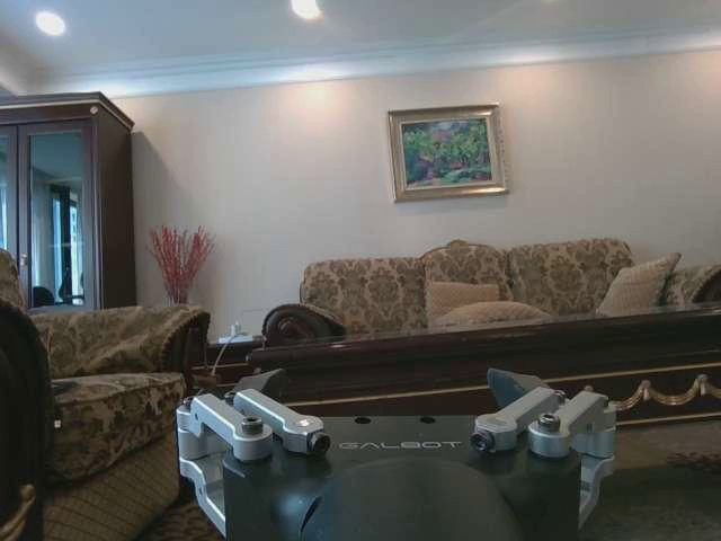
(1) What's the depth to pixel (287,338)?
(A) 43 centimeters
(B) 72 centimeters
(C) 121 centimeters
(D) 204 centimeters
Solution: (D) 204 centimeters
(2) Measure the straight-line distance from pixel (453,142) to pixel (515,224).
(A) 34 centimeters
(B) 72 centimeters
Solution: (B) 72 centimeters
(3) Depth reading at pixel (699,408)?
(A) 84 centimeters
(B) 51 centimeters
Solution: (A) 84 centimeters
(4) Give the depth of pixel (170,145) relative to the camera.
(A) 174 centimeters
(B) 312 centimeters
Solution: (B) 312 centimeters
